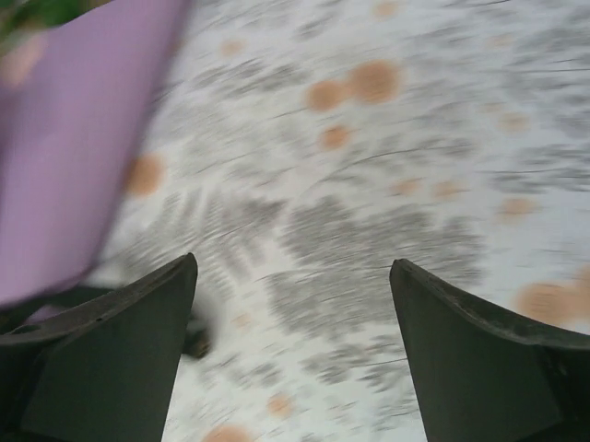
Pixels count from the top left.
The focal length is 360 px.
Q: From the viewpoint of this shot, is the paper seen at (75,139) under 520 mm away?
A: Yes.
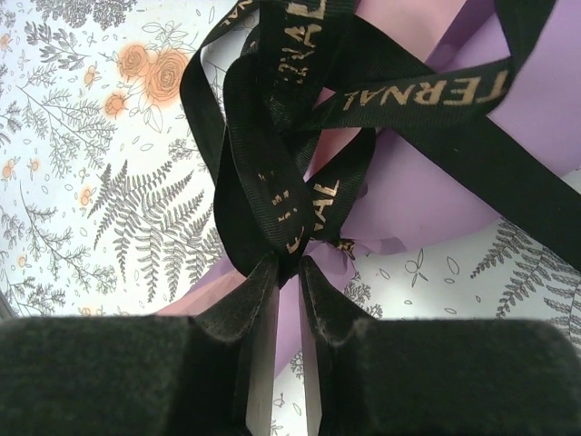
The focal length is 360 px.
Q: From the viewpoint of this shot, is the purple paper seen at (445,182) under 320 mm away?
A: Yes.
